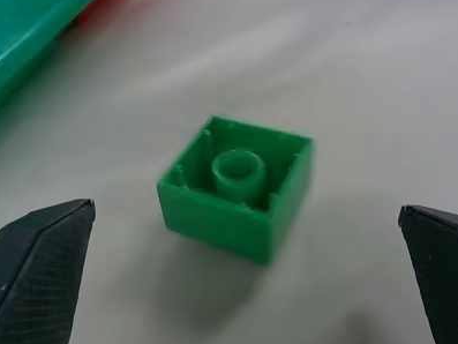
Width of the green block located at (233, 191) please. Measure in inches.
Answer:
About 1.5 in
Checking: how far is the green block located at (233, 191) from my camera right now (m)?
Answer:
About 0.121 m
